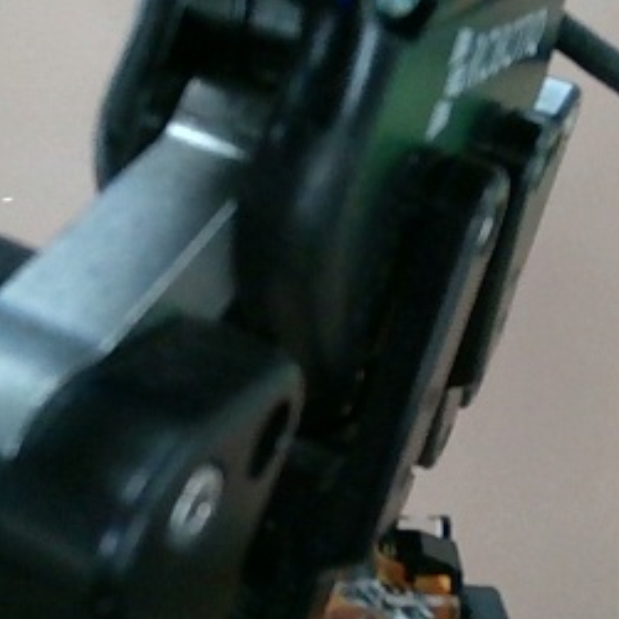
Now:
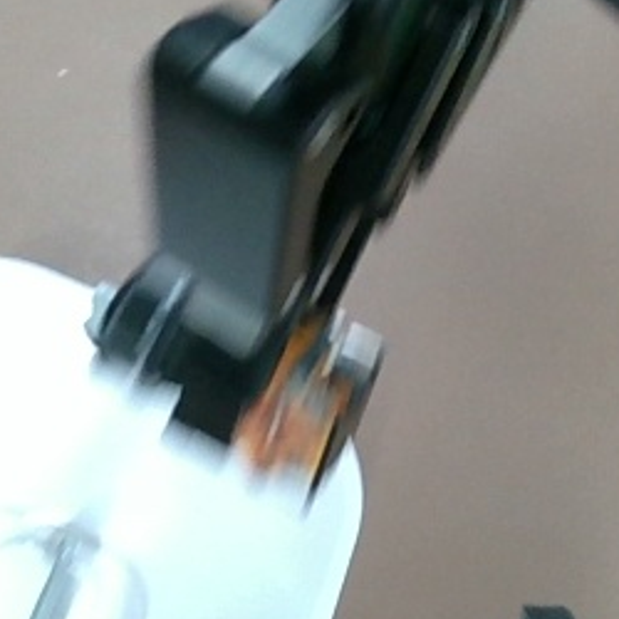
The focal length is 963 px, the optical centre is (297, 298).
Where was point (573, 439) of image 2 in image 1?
[612, 496]
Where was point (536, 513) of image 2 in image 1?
[587, 585]
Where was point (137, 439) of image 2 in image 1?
hidden
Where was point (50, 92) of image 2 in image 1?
out of view
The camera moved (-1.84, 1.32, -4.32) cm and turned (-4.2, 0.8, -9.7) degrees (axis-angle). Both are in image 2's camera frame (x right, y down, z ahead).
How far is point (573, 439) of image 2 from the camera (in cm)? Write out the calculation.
Match in image 1: (612, 496)
Lens distortion: small
Corrected for the turn = (612, 496) rotated by (4.2, -0.8, 9.7) degrees = (562, 471)
Disparity in y = 471 - 439 = 32 px
Pixels from centre = 471 - 298 = 173 px
Depth = (focal length * move down - pixels from centre * move ahead) / disparity = (963 * 1.32 - 173 * (-4.32)) / 32 = (1271.16 - (-747.36)) / 32 = 2018.52 / 32 = 63.1 cm
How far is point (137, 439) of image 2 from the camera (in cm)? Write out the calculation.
Match in image 1: hidden, so can't triangulate
Depth by eye ~ 41.9 cm
